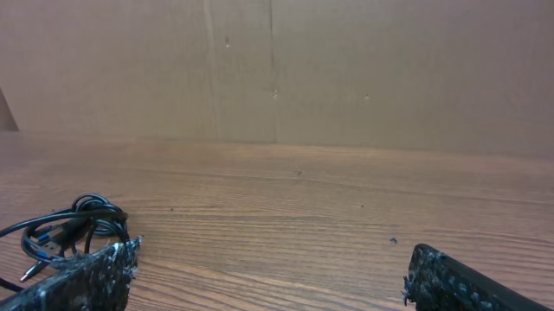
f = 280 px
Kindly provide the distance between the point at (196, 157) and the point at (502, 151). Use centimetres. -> 62.1 centimetres or so.
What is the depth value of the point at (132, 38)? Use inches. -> Looks like 25.6 inches.
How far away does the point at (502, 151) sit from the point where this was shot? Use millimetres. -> I'd say 544 millimetres.
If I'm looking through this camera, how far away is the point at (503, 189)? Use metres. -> I'd estimate 0.440 metres.
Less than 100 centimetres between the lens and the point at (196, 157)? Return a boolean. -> true
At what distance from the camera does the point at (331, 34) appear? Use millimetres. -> Approximately 542 millimetres.
